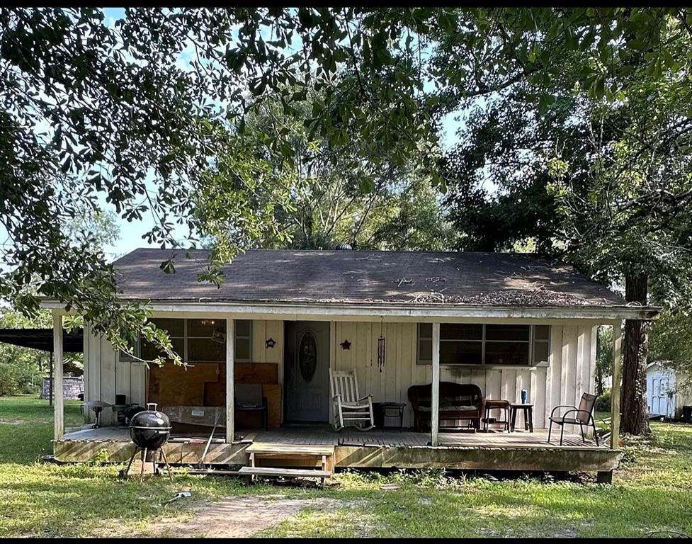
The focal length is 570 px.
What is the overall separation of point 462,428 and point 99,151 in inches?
295

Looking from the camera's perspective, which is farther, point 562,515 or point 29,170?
point 562,515

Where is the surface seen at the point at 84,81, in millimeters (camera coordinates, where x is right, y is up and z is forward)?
(-1950, 1419, 4219)

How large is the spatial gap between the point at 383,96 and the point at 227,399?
6150mm

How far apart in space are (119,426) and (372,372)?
14.7 feet

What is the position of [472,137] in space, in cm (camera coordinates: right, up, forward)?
(321, 340, 1433)

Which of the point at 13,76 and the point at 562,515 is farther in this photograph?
the point at 562,515

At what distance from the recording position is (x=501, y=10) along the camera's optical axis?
2.85 meters

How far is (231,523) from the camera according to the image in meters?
5.73

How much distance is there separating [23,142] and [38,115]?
66 centimetres

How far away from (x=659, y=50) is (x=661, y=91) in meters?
5.85

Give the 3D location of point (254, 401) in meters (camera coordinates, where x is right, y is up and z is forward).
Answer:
(-1.55, -2.21, 9.62)

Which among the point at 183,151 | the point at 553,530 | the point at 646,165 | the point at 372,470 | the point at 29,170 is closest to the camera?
the point at 29,170

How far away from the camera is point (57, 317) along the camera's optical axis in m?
8.25

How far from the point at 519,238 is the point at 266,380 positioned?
743 centimetres

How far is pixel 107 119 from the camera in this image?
15.0 feet

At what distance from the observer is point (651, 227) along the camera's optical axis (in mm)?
10820

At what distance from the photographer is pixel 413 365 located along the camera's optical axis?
32.8ft

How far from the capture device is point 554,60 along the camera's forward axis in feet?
12.3

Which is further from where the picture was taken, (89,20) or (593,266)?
(593,266)

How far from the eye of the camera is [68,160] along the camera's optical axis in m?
4.13

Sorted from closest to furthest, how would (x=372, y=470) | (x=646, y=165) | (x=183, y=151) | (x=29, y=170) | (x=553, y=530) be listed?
1. (x=29, y=170)
2. (x=183, y=151)
3. (x=553, y=530)
4. (x=372, y=470)
5. (x=646, y=165)

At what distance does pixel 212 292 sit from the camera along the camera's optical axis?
865cm
